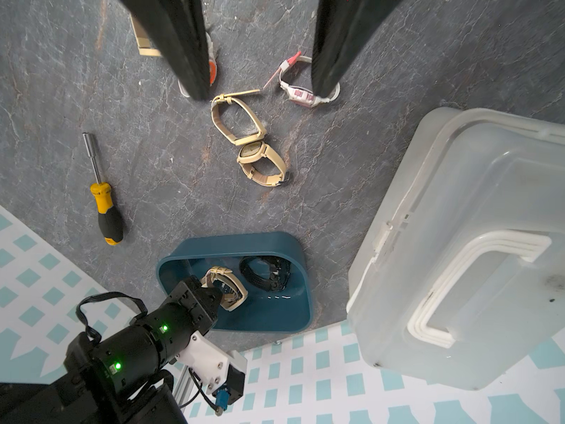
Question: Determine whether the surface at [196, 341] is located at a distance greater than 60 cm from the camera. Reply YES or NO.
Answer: NO

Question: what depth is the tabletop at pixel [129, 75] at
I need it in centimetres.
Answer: 28.4 cm

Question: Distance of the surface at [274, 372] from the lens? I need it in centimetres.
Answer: 50.2 cm

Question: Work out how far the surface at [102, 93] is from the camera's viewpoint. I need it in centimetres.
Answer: 29.8 cm

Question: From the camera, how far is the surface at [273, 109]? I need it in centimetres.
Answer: 28.5 cm

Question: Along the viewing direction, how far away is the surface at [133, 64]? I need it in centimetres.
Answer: 27.8 cm

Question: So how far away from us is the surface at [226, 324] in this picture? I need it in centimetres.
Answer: 41.3 cm

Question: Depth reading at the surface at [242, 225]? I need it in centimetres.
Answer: 37.5 cm

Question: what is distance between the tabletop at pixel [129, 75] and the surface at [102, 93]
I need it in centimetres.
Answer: 5.1 cm

